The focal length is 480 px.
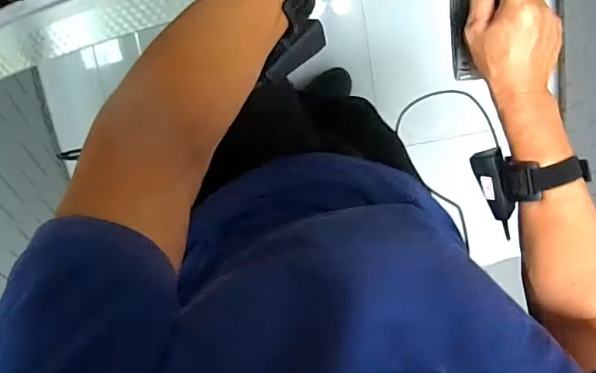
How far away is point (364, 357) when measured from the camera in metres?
0.23

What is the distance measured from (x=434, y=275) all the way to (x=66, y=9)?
0.48 meters

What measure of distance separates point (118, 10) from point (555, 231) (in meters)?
0.50

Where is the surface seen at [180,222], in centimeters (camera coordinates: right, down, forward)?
(-6.5, 1.9, 25.8)

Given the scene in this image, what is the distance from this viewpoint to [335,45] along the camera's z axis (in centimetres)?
132.7

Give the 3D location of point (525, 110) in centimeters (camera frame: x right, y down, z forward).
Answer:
(20.0, -6.9, 38.6)

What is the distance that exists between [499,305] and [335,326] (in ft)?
0.38

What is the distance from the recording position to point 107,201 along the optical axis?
0.22m

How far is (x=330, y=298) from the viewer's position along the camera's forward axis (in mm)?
259

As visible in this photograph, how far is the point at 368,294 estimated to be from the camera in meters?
0.26

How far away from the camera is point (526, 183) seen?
1.269 ft

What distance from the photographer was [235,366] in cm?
21.8

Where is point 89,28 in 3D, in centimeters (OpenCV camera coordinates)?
(-24.9, -17.6, 49.4)

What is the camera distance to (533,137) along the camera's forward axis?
15.02 inches

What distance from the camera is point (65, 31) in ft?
1.61
